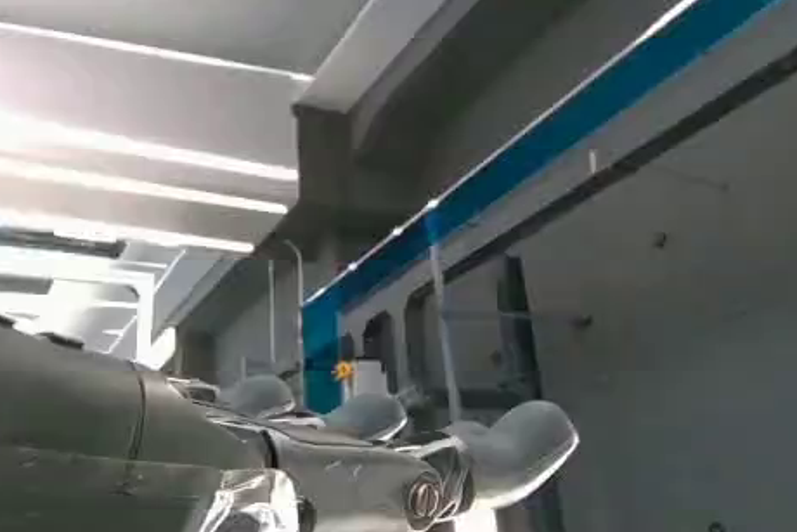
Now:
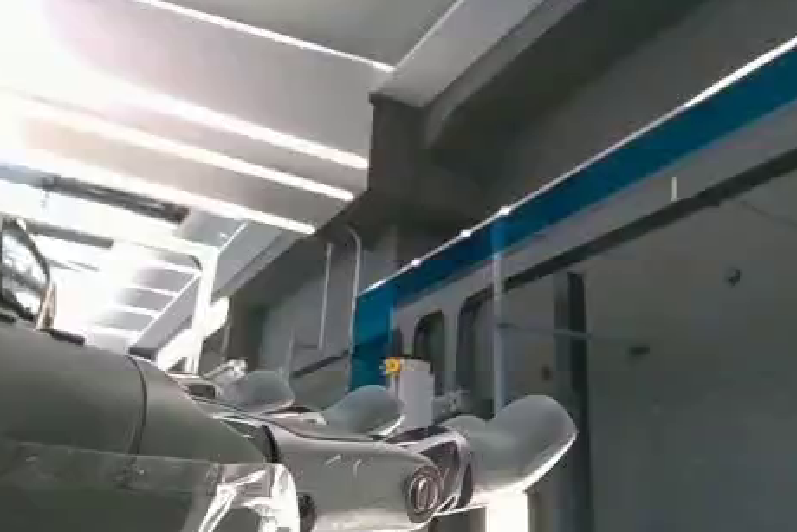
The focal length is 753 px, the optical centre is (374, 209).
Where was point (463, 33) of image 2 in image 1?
[376, 35]
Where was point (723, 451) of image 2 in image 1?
[671, 408]
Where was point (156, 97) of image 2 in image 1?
[75, 132]
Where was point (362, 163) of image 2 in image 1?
[292, 175]
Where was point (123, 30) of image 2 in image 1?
[33, 67]
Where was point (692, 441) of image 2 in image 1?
[641, 402]
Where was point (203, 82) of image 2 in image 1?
[121, 111]
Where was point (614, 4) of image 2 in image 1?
out of view
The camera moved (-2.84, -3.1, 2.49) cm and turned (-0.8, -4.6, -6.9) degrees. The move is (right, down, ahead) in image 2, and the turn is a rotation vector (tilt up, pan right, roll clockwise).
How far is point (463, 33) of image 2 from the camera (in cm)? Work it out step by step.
Same point in image 1: (376, 35)
Lens distortion: small
With the camera's turn undone = (376, 35) rotated by (0.8, 4.6, 6.9) degrees = (458, 28)
Parallax in x = 458 - 463 = -5 px, too small to triangulate
Depth ≈ 432.7 cm
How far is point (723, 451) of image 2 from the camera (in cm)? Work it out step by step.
Same point in image 1: (671, 408)
Lens distortion: small
With the camera's turn undone = (671, 408) rotated by (0.8, 4.6, 6.9) degrees = (715, 442)
Parallax in y = 442 - 451 = -9 px, too small to triangulate
Depth ≈ 304.3 cm
